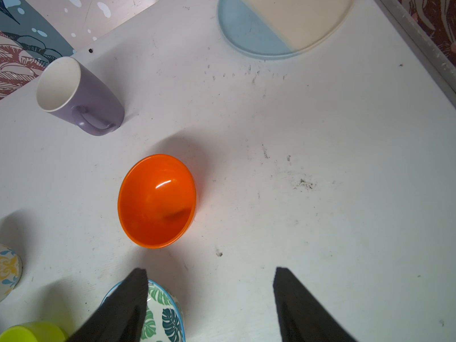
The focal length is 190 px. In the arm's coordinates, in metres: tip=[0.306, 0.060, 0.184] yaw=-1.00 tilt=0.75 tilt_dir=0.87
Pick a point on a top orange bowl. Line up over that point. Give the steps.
Top orange bowl: at (157, 196)
Spot straight below the gripper: (245, 242)
Error right in the image ≈ -0.128 m
Error up in the image ≈ 0.058 m
Image right, in the arm's axes = (cos(yaw), sin(yaw)) = (cos(-1.00), sin(-1.00)) = (0.540, -0.841)
Image up, in the arm's axes = (-sin(yaw), cos(yaw)) = (0.841, 0.540)
Move = error right · image right + error up · image up = -0.128 · (0.540, -0.841) + 0.058 · (0.841, 0.540) = (-0.020, 0.139) m
Target = tip + move = (0.306, 0.060) + (-0.020, 0.139) = (0.286, 0.199) m
Distance to move = √((-0.020)² + 0.139²) = 0.140 m
Lined up before the move (within 0.02 m)? 0.140 ≥ 0.02, so no
